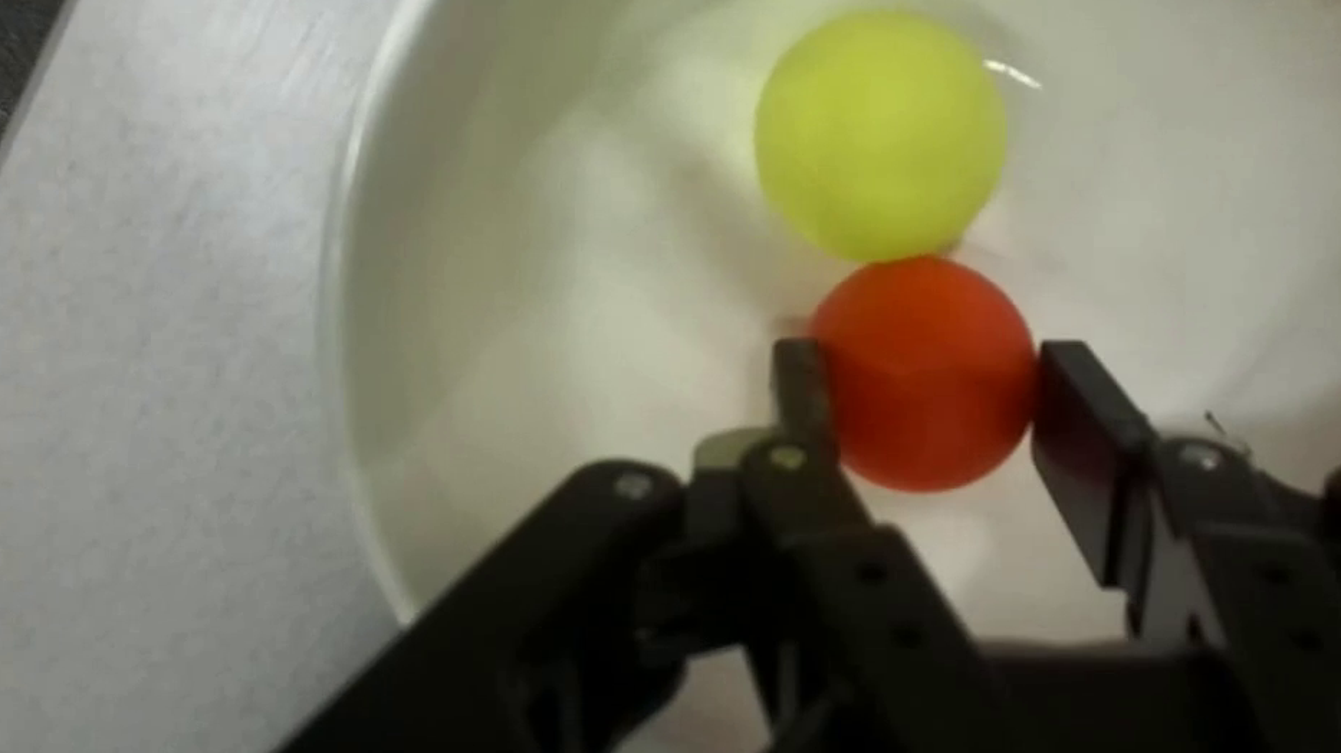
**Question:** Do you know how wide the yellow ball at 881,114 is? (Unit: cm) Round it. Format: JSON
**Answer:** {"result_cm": 4}

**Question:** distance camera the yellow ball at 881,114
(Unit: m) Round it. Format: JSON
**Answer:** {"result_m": 0.15}

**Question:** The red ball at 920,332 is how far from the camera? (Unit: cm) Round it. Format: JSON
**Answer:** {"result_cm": 16}

